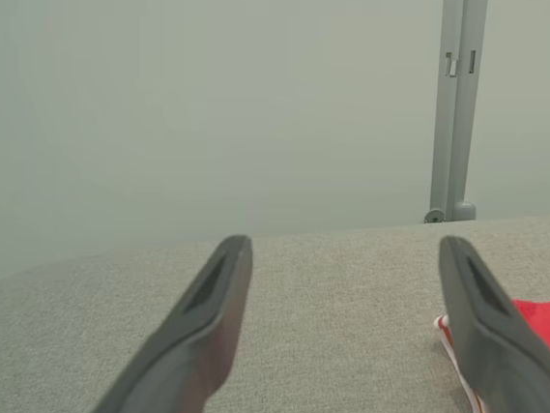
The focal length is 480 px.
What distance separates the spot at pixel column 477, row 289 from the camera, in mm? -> 85 mm
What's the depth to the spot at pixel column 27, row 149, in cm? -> 77.0 cm
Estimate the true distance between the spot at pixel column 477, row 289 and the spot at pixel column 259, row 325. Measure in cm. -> 29.0 cm
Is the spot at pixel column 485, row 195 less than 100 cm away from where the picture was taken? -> yes
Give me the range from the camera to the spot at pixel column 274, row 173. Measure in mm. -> 780 mm
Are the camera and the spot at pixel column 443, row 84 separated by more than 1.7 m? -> no
